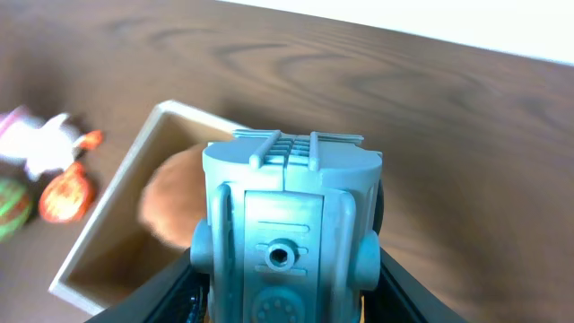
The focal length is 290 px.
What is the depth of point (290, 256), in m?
0.071
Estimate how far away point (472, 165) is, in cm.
35.0
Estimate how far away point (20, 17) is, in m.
0.489
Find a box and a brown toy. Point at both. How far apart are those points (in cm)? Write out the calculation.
Box: pixel (118, 256), depth ≈ 29.2 cm
Brown toy: pixel (172, 202), depth ≈ 27.5 cm
Gap across the image ≈ 8.4 cm
Depth gap = 29.2 - 27.5 = 1.7 cm
Straight-line distance = sqrt(gap across the image^2 + depth gap^2) = sqrt(8.4^2 + 1.7^2) = 8.6 cm
